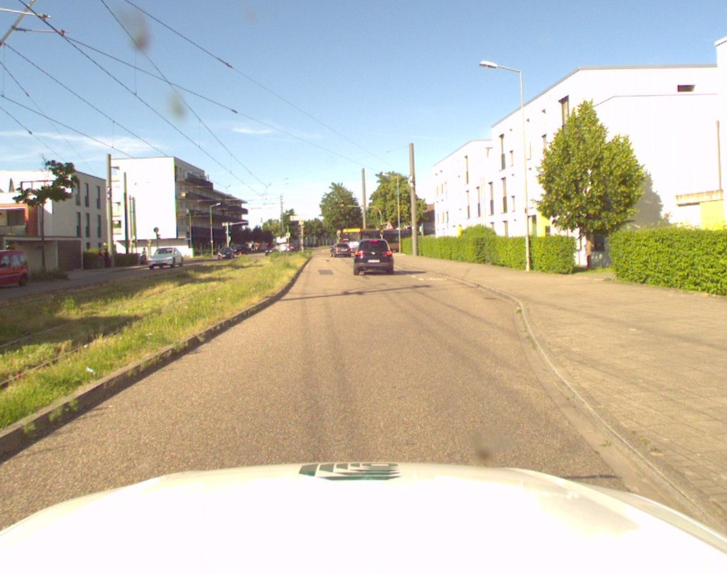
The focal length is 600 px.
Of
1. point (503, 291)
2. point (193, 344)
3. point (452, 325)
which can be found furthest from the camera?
point (503, 291)

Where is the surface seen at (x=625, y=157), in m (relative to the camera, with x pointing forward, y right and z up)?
(22.15, 9.57, 4.76)

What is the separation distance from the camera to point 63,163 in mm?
31355

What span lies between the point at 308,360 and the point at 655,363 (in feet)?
13.1

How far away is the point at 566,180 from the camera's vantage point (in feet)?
72.8

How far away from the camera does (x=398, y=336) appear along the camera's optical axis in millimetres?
9699

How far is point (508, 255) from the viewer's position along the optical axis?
93.4 ft

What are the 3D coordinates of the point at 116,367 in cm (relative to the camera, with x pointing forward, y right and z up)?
(708, -290, -92)

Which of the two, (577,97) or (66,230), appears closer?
(577,97)

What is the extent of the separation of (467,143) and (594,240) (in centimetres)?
2268

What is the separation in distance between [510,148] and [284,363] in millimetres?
33851

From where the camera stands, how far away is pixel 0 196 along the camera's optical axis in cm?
4906

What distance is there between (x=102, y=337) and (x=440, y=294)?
33.1ft

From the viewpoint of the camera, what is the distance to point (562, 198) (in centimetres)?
2285

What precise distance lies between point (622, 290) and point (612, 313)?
4.39 meters

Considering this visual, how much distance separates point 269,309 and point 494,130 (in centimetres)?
3186

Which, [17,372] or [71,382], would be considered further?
[17,372]

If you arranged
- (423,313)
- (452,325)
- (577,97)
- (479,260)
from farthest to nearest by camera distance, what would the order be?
(479,260) > (577,97) > (423,313) > (452,325)

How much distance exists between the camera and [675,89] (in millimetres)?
27934

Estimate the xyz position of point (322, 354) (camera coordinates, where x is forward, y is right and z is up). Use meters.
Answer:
(8.29, -0.57, -0.88)

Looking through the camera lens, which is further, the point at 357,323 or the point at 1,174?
the point at 1,174

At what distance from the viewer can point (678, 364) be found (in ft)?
21.7

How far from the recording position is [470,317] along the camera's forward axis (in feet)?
39.8
